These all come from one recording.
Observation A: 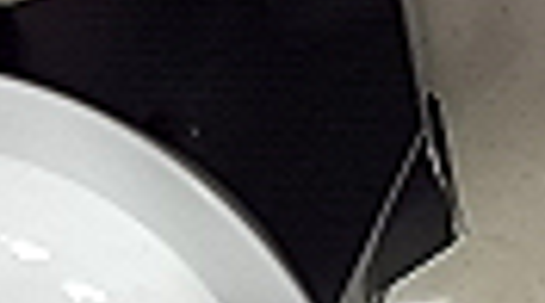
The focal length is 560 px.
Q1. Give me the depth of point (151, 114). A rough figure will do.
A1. 0.47 m.

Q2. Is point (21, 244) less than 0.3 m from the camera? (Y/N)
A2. Y.

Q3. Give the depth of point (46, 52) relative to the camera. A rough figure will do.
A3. 0.59 m.

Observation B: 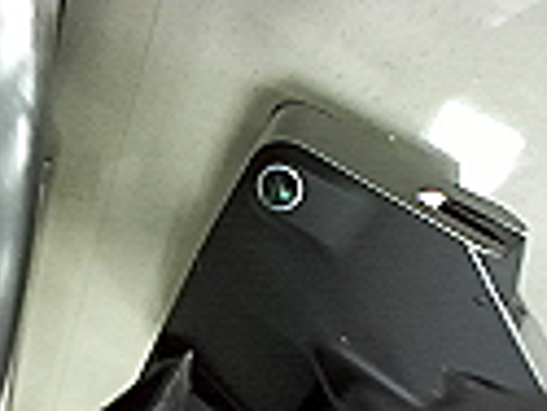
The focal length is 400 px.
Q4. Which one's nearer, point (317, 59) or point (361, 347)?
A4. Point (361, 347).

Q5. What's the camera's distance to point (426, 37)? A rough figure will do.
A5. 0.61 m.

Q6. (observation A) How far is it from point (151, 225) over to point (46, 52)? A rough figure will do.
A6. 0.50 m.

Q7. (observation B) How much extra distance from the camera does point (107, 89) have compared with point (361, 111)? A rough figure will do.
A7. 0.12 m.

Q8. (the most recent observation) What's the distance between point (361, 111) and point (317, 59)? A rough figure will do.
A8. 0.11 m.

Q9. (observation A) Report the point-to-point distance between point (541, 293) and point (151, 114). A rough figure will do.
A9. 0.48 m.

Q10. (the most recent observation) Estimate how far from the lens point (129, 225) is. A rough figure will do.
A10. 0.87 m.

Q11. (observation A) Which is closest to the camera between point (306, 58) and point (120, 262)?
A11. Point (120, 262).

